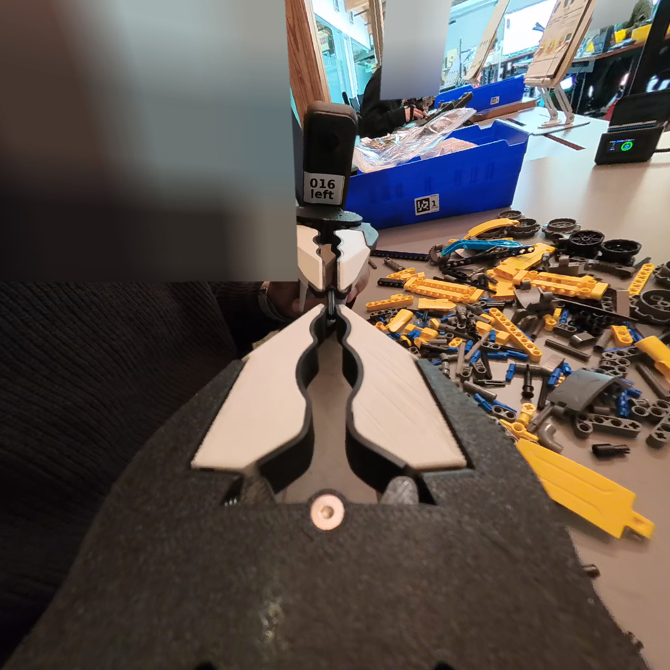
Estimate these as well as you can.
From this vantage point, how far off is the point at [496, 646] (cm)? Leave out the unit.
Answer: 3.8
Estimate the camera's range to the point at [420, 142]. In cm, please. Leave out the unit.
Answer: 48.6
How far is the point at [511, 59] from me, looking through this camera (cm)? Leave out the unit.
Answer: 450.2
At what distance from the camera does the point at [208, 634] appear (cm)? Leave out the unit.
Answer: 3.9
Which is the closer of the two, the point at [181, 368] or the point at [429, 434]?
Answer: point at [429, 434]
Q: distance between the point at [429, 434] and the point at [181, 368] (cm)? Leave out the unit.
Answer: 27.5
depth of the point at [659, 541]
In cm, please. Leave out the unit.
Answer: 13.7
